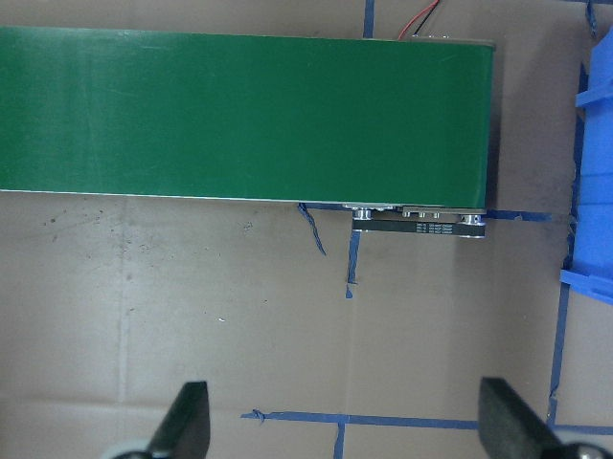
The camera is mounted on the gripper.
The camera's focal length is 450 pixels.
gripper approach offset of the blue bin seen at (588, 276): 0.28 m
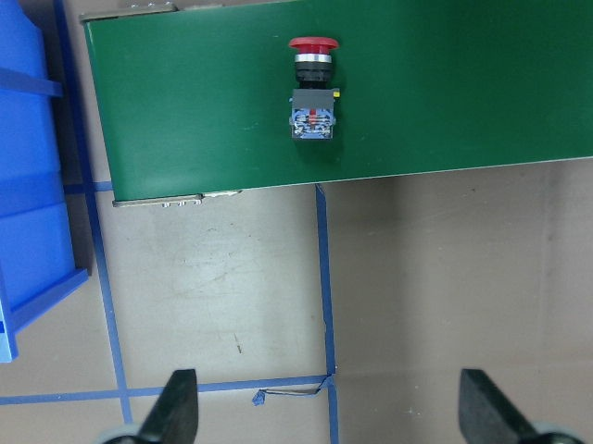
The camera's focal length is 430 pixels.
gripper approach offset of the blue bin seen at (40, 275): 0.23 m
